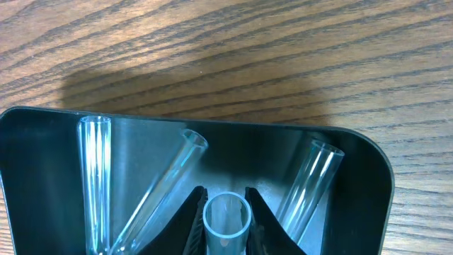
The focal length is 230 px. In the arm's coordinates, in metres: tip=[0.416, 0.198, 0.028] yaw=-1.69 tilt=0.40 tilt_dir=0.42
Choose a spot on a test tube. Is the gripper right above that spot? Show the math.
Test tube: pixel (95, 125)
Spot straight below the gripper: (241, 170)
Gap right in the picture ≈ -0.099 m
Gap up in the picture ≈ 0.023 m
Picture right, in the arm's axes = (cos(yaw), sin(yaw)) = (cos(-1.69), sin(-1.69)) = (-0.119, -0.993)
Picture up, in the arm's axes = (-sin(yaw), cos(yaw)) = (0.993, -0.119)
Move = gap right * picture right + gap up * picture up = -0.099 * (-0.119, -0.993) + 0.023 * (0.993, -0.119) = (0.035, 0.096) m
Goal = tip + move = (0.416, 0.198) + (0.035, 0.096) = (0.451, 0.294) m
Length of the move = sqrt(0.035^2 + 0.096^2) = 0.102 m
Lined up (within 0.02 m)? 0.102 >= 0.02, so no
